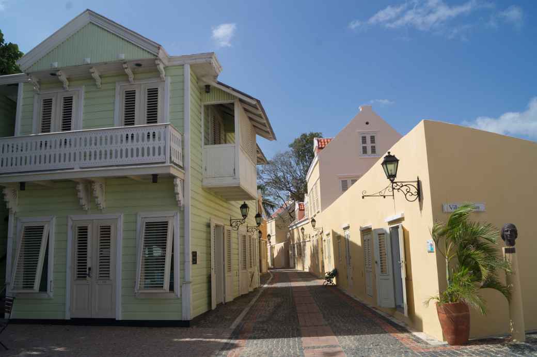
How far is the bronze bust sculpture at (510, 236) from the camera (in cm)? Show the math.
Edge pixels: (509, 223), (509, 246)
True size ≈ 37.0 cm
Apparent size = 246 − 223 = 23 px
Focal length ≈ 440 px
Distance from the camera = focal length × true size / apparent size = 440 × 37.0 / 23 = 707.8 cm
